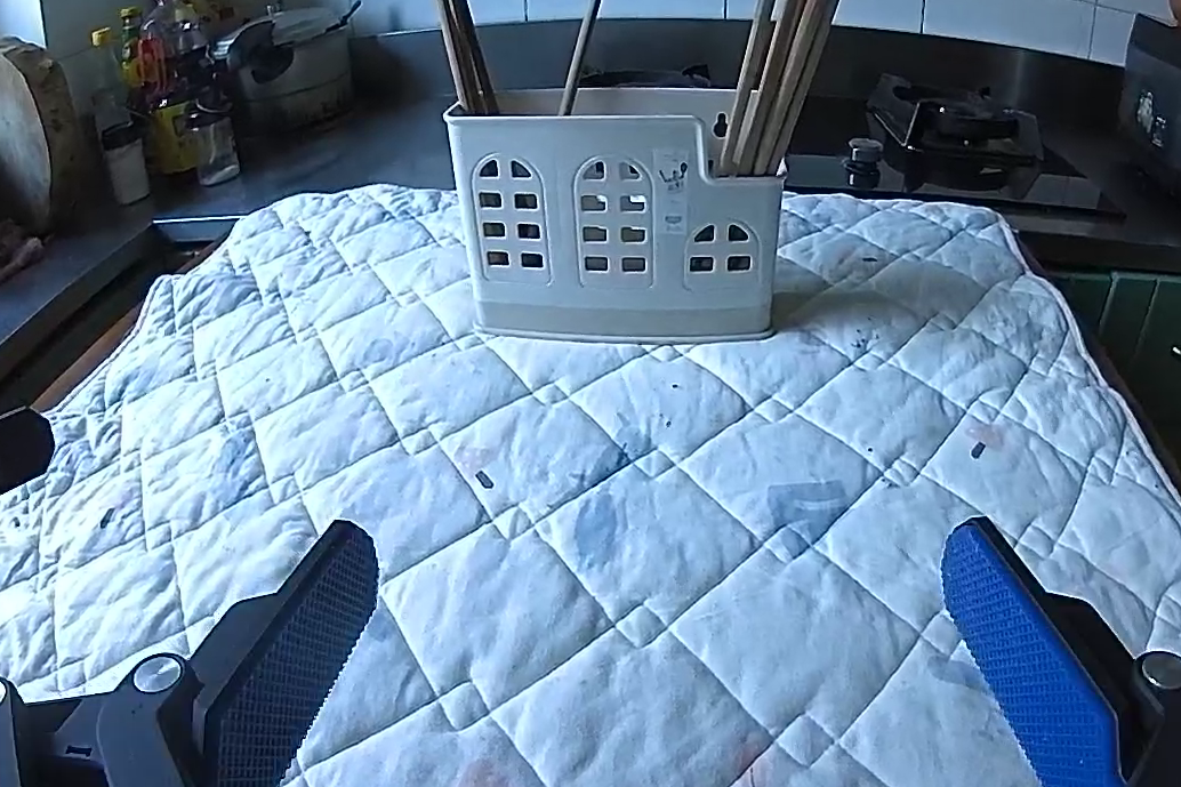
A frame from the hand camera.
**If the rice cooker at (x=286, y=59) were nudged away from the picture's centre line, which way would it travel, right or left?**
Left

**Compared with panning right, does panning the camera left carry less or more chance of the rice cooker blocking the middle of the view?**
More

